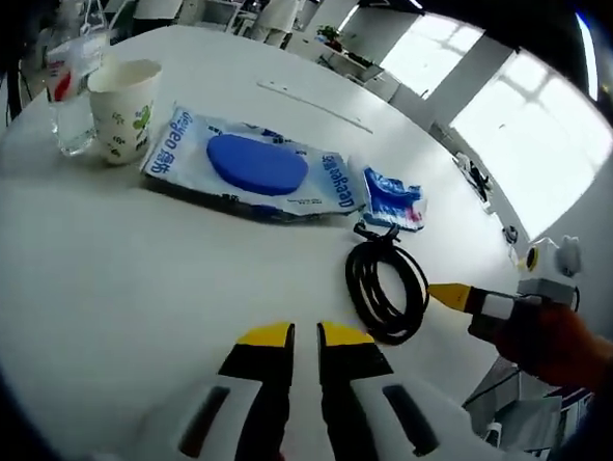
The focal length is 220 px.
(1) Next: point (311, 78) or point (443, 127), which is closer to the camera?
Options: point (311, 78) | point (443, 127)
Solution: point (311, 78)
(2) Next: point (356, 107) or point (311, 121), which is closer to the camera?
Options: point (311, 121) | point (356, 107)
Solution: point (311, 121)
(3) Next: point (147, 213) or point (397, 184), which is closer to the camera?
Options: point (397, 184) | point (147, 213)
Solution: point (147, 213)
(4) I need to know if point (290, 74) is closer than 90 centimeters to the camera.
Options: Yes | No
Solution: Yes
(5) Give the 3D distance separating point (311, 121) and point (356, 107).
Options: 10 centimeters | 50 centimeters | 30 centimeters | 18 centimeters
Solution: 30 centimeters
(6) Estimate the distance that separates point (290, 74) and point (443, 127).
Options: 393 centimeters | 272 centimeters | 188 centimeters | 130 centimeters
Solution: 272 centimeters
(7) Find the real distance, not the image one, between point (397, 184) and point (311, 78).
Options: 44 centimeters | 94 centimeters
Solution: 44 centimeters
